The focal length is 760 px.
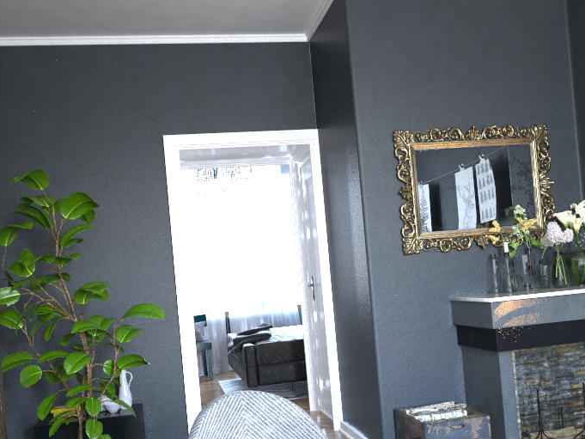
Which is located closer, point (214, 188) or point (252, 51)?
point (252, 51)

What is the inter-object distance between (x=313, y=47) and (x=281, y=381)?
10.7 feet

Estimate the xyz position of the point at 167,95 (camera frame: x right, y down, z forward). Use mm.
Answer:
(-896, -890, 5670)

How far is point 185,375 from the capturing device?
5.47 m

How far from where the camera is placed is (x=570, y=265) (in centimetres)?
456

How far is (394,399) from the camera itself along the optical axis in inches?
181

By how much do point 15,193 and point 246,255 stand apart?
5018 millimetres

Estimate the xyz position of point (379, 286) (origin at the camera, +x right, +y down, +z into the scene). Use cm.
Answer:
(53, 41, 464)

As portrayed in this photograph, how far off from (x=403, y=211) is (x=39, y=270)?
2582 mm

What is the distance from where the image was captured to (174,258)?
5534 mm

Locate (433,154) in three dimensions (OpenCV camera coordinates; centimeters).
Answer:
(88, -41, 475)

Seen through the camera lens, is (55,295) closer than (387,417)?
No

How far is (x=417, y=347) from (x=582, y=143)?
1723 mm

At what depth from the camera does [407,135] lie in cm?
473

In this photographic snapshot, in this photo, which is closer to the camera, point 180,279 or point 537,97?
point 537,97

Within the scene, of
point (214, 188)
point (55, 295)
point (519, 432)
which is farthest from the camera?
point (214, 188)

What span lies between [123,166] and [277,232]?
15.9 ft

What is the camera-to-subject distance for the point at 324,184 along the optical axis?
570cm

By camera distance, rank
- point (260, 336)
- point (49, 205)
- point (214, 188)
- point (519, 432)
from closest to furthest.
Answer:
point (519, 432)
point (49, 205)
point (260, 336)
point (214, 188)

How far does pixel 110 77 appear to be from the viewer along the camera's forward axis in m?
5.61

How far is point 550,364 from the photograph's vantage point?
15.5 feet

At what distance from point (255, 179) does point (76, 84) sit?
490 cm

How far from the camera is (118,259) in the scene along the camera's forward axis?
5.51 meters
